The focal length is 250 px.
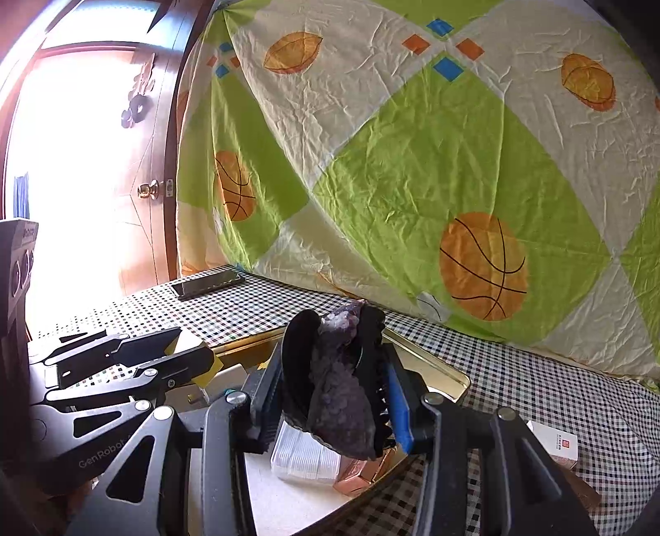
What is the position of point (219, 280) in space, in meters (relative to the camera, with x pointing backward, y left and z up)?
(-0.511, 0.245, 0.007)

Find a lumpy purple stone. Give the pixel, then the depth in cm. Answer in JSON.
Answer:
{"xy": [342, 404], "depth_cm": 8.8}

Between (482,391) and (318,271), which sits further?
(318,271)

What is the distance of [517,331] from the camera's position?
1.068 feet

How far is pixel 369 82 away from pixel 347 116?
7.5 cm

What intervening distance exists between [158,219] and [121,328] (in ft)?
1.588

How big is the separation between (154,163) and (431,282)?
84.4cm

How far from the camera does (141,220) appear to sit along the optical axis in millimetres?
709

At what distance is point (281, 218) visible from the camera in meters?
0.486

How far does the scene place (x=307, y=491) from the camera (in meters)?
0.147

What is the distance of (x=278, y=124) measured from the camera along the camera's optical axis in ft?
1.344

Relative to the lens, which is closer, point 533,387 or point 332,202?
point 533,387

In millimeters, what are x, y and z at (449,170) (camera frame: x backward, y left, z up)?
(-311, -167, 162)

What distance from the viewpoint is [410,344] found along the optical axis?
28.2 centimetres

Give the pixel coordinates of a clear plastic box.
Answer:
[305, 458]

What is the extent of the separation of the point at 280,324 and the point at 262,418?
0.329m

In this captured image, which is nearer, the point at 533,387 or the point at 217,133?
the point at 533,387

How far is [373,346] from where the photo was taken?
0.348 feet

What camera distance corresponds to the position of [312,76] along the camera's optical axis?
0.349 metres
